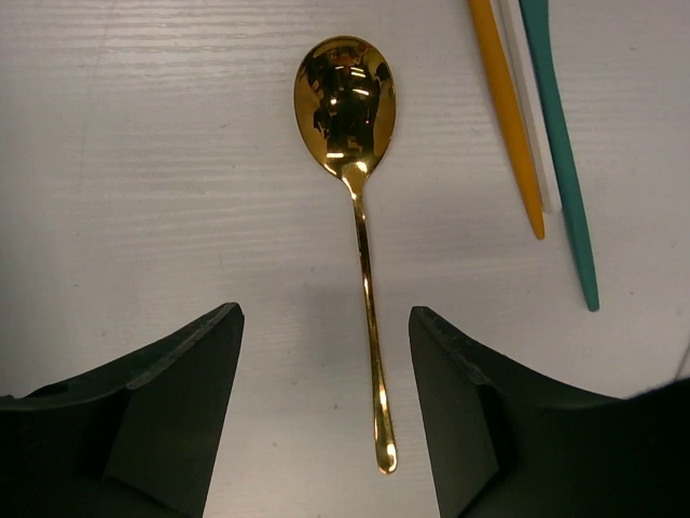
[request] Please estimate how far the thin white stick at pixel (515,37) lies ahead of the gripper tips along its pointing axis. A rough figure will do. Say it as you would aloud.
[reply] ninety-five millimetres
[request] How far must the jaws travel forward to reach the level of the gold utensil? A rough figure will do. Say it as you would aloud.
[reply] sixty-six millimetres
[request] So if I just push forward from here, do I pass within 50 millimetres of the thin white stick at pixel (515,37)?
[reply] no
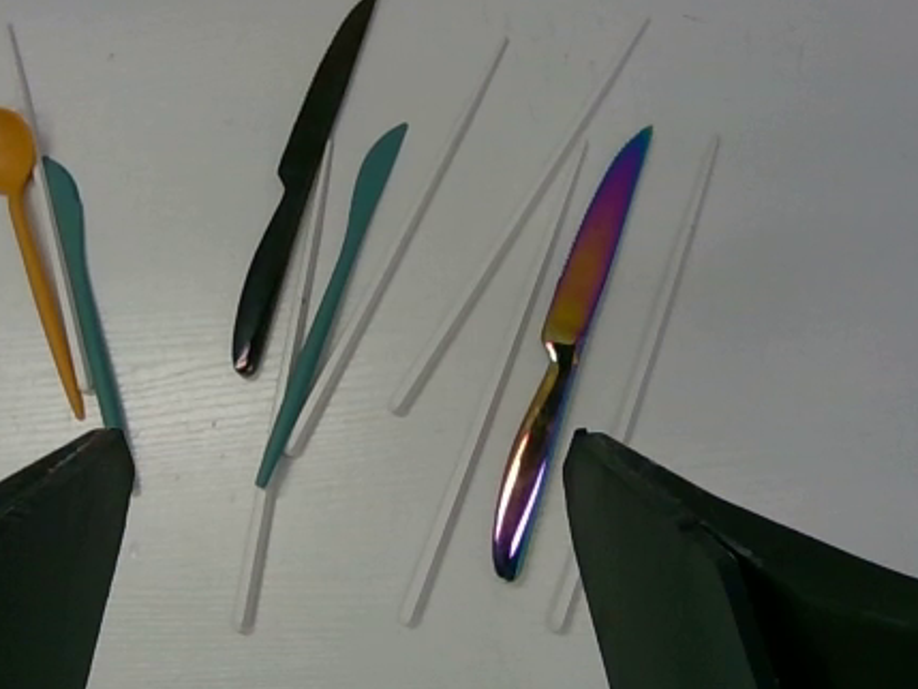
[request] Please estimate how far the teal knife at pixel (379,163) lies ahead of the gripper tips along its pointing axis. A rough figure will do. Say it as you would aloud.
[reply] two hundred forty-six millimetres
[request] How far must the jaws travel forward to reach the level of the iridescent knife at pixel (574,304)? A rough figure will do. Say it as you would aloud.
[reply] one hundred sixty-six millimetres
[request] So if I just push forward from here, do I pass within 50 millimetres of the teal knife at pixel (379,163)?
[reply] no
